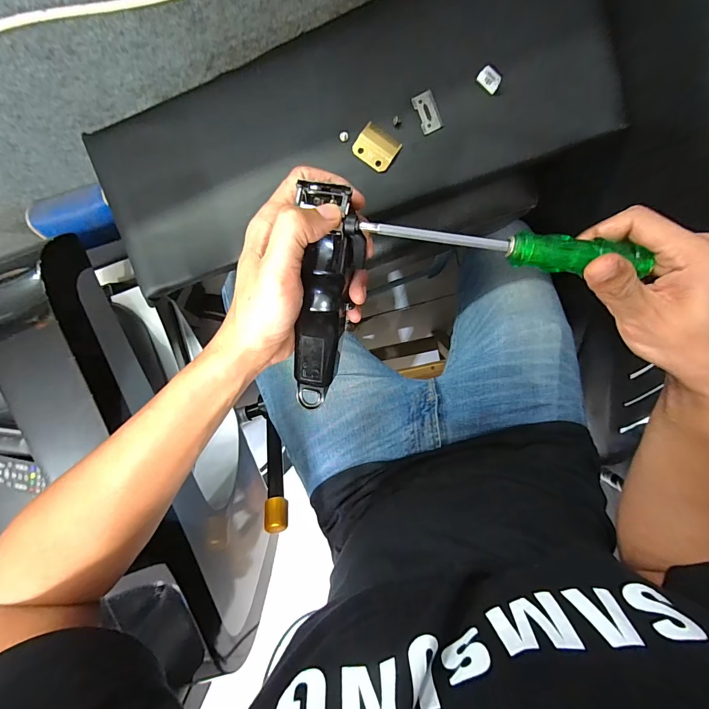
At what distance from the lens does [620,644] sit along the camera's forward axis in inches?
8.11

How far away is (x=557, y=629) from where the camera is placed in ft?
0.700

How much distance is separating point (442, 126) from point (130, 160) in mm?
370

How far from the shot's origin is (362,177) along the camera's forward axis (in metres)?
0.419

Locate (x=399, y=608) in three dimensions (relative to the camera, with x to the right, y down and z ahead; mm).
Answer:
(32, 177, 255)

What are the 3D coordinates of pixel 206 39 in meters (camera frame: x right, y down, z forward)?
(-0.191, -0.408, 0.474)

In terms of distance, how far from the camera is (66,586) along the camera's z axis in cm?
25.9

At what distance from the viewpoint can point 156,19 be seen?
1.400ft

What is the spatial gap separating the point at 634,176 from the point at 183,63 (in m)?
0.584

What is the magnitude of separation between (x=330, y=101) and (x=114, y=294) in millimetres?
443

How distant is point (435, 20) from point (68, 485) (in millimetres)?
542

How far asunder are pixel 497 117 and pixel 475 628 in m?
0.463

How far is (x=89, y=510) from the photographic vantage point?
0.258 m

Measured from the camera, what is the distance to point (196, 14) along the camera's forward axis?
432mm

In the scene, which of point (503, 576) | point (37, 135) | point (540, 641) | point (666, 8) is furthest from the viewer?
point (37, 135)

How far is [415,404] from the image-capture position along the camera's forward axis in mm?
501

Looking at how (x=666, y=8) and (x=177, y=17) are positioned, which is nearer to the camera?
(x=666, y=8)

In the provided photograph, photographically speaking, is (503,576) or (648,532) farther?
(648,532)

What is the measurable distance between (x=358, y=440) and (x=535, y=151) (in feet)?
1.310

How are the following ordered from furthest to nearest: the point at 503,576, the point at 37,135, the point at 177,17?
the point at 37,135
the point at 177,17
the point at 503,576

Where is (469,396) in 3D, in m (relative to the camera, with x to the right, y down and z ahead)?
(0.155, 0.056, 0.494)

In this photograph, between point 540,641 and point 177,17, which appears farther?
point 177,17

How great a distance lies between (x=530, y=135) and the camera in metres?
0.391
